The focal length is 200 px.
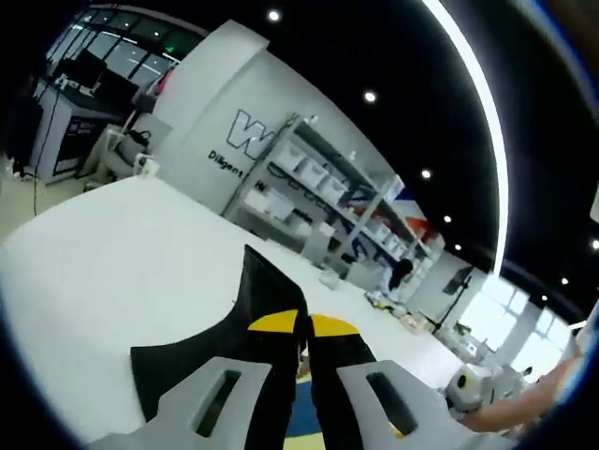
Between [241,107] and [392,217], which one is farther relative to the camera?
[392,217]

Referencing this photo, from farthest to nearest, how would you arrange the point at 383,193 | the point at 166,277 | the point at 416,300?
the point at 416,300
the point at 383,193
the point at 166,277

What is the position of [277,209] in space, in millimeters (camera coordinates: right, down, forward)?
(-310, -174, 2381)

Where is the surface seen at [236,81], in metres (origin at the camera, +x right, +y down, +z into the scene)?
(-0.860, -1.835, 1.965)

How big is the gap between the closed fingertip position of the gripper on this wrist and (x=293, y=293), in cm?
0.8

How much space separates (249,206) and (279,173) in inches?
33.11

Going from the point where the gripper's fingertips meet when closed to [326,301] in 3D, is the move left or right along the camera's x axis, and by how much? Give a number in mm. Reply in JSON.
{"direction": "right", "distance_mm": 99}

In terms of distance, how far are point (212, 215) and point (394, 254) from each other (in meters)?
3.191

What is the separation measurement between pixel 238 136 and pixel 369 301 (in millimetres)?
2324

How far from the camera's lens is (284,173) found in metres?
2.654

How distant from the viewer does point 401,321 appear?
1.195 meters

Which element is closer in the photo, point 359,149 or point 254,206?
point 254,206

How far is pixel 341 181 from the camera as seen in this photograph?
3.064 m

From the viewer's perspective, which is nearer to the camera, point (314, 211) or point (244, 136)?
point (244, 136)

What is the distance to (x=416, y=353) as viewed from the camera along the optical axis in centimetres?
73.5

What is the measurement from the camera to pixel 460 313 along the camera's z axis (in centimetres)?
363.9

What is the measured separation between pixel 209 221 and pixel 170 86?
6.816 ft

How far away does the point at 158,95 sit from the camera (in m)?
1.429

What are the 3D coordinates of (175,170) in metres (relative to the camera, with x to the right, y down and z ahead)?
(-1.596, -0.671, 2.046)

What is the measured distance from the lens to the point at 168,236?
44.3 cm

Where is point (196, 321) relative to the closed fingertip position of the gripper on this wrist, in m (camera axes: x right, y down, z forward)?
(-0.184, 0.118, 0.155)

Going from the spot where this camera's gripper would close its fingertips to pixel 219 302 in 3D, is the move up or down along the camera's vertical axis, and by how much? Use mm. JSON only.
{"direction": "down", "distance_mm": 116}

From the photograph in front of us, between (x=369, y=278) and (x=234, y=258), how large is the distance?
4.367ft

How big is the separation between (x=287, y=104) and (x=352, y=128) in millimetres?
1121

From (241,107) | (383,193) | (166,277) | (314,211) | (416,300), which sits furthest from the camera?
(416,300)

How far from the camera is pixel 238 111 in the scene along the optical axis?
2.141 meters

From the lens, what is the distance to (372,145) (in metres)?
3.112
